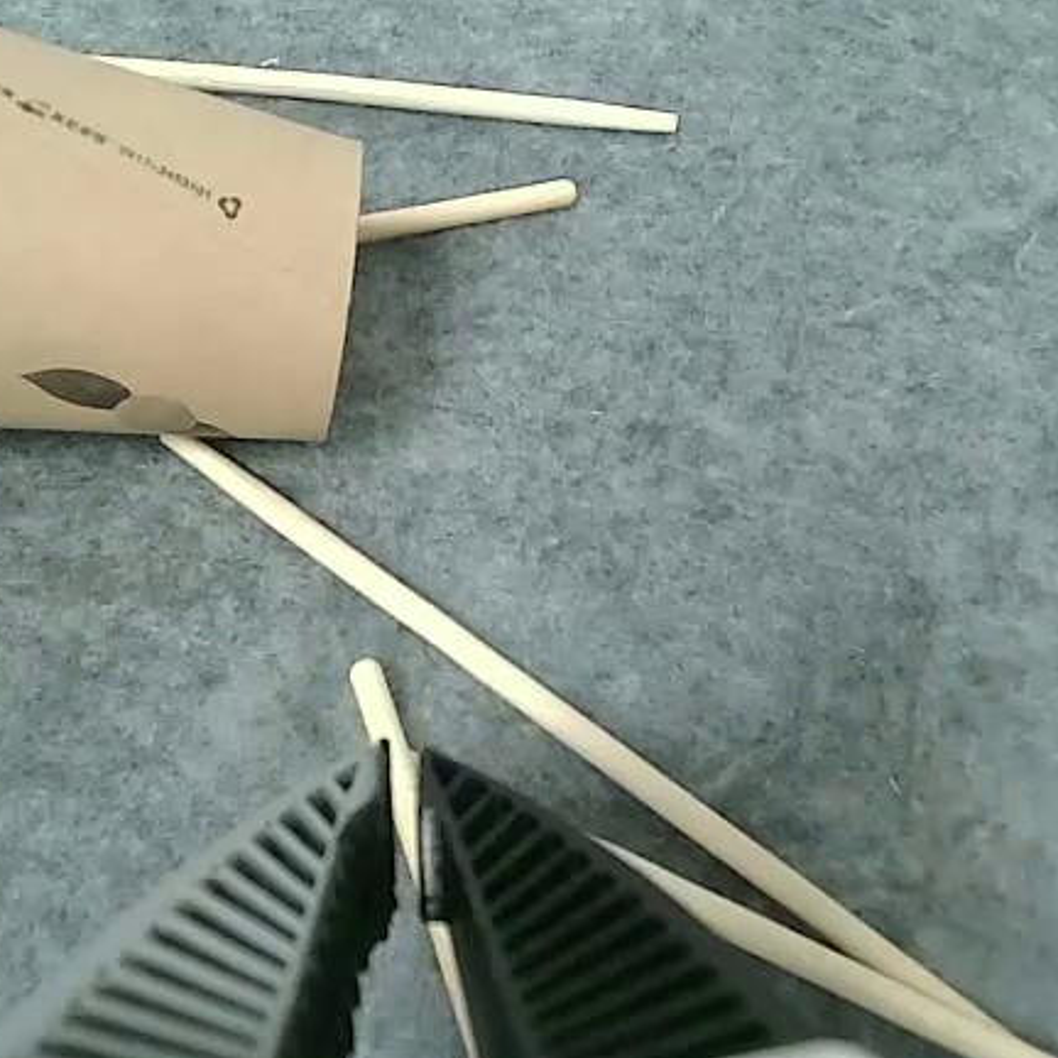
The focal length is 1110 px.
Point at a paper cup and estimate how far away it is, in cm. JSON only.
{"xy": [25, 243], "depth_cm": 13.4}
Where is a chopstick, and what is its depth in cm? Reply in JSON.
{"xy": [380, 718], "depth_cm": 15.5}
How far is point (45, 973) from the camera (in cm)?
14.3
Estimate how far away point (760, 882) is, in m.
0.151
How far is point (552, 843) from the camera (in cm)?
10.7
